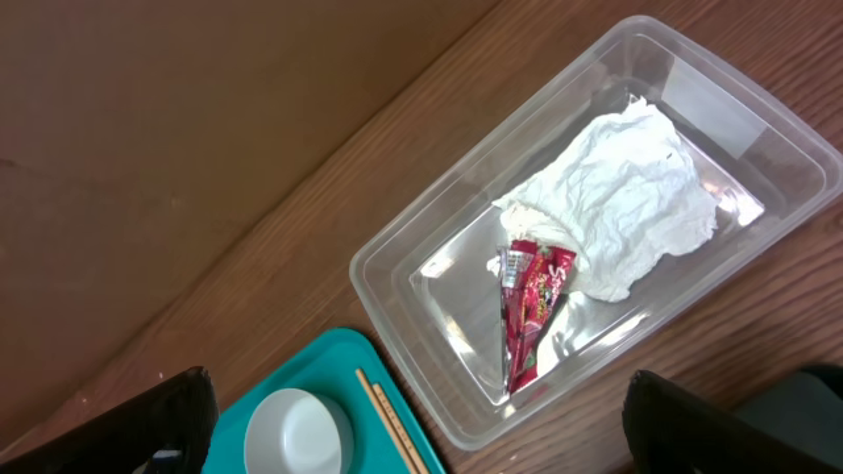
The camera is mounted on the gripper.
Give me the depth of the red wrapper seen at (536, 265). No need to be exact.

0.36m

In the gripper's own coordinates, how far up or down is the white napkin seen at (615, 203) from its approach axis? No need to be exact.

down 0.06m

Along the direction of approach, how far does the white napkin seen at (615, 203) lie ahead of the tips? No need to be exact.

0.28m

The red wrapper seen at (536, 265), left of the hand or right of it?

right

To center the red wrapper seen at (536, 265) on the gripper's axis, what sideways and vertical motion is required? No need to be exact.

right 0.10m, down 0.10m

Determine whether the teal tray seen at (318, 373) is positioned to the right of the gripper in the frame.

no

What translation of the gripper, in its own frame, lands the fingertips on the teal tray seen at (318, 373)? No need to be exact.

left 0.12m, down 0.28m, forward 0.31m

